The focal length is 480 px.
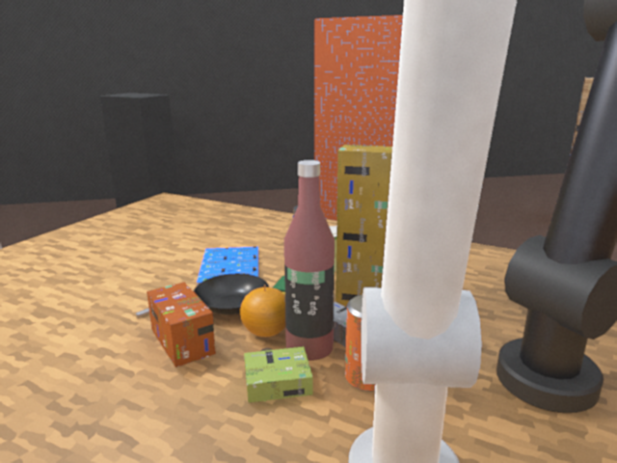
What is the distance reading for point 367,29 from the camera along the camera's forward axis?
2108 millimetres

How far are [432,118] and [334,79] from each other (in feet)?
6.670

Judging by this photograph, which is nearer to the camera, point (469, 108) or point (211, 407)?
point (469, 108)

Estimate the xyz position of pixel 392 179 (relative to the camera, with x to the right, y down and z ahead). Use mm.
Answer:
(66, -40, 374)

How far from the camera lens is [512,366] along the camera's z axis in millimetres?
669

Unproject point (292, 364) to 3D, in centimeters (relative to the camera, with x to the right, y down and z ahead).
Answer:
(-2.3, 18.8, 68.1)

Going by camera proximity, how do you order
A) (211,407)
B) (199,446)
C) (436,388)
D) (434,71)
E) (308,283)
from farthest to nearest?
1. (308,283)
2. (211,407)
3. (199,446)
4. (436,388)
5. (434,71)

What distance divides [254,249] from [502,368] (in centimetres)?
63.2

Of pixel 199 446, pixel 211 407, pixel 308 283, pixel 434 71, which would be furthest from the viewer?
pixel 308 283

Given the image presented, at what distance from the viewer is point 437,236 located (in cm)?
36.3

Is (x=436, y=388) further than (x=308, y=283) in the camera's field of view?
No

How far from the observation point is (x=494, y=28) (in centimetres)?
29.0

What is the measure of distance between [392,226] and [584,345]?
416 millimetres

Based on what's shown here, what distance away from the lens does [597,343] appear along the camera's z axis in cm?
78.0

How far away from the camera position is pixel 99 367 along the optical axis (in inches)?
28.55

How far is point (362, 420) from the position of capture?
620 mm

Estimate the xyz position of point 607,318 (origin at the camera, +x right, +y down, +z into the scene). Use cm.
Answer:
(37.7, 11.0, 60.5)

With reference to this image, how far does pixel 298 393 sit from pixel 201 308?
0.202m

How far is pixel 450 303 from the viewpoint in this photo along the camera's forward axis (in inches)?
15.81

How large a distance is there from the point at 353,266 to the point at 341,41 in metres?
1.612

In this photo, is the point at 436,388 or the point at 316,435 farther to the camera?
the point at 316,435

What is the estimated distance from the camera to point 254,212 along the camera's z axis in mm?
1430

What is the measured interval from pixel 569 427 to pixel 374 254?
14.93 inches
